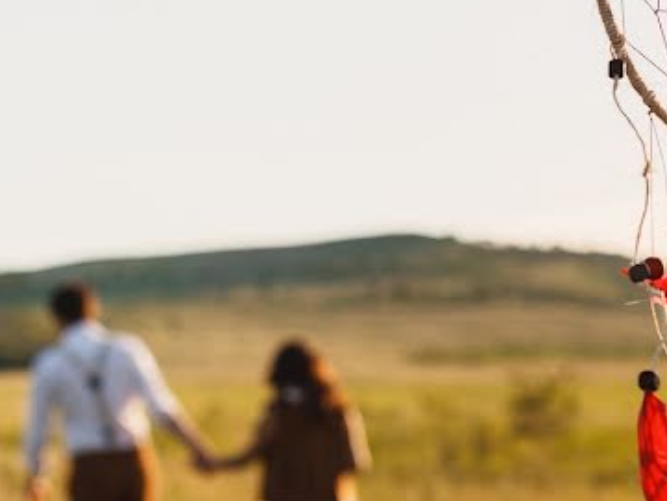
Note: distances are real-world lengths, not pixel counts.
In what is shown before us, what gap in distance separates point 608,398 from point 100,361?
53248 mm

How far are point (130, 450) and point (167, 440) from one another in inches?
1235

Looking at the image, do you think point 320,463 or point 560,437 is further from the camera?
point 560,437

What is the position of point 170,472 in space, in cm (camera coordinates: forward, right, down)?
(3240, -305, 417)

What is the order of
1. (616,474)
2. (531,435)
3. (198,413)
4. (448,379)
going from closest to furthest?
(616,474)
(531,435)
(198,413)
(448,379)

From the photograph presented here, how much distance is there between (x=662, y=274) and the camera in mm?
1627

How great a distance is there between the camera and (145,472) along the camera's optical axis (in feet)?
37.4

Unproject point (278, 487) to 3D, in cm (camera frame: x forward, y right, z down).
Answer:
(1120, -36, 154)

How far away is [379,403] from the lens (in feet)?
172

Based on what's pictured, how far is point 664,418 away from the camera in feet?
5.52

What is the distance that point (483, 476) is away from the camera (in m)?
32.4

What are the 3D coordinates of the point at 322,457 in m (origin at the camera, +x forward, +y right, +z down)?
(11.09, -0.07, 1.34)

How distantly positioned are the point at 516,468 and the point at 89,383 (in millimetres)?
22850

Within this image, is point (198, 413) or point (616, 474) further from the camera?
point (198, 413)

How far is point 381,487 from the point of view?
29166 mm

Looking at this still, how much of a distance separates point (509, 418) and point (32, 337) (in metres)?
44.9

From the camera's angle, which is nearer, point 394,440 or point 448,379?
point 394,440

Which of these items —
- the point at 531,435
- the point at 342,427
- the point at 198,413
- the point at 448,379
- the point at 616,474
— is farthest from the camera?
the point at 448,379

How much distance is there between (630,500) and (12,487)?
33.5ft

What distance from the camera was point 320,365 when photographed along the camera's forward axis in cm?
1117

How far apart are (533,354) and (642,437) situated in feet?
257

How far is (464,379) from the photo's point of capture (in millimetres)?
70509

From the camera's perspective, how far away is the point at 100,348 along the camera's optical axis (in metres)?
11.2
